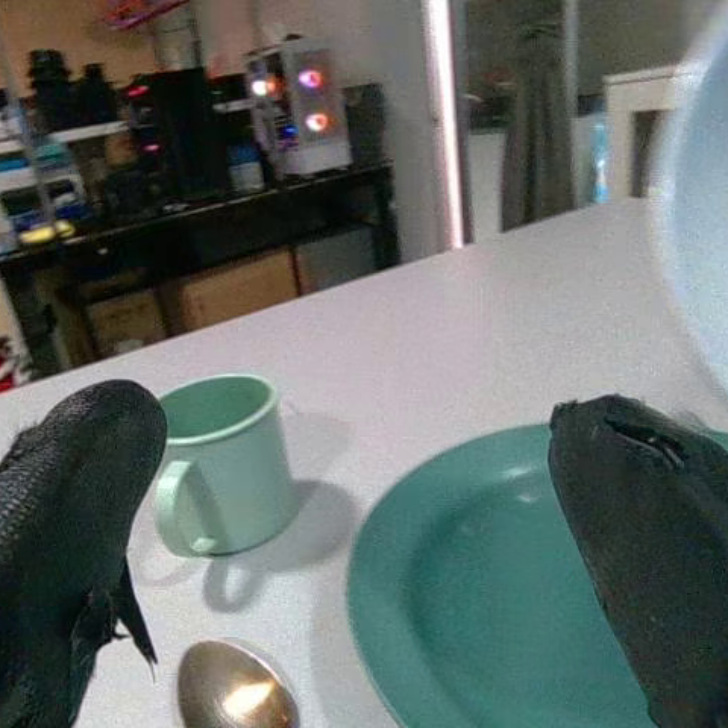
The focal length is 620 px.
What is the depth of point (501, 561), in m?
0.281
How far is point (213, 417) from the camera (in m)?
0.371
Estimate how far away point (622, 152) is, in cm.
123.9
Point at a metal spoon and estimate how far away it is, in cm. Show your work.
Position in the image: (229, 689)
Opposite edges: (178, 684), (282, 684)
Span in the image = 282 - 178 = 104 px
True span ≈ 4.1 cm
Distance = focal length * true span / span in the image = 620 * 4.1 / 104 = 24.4 cm
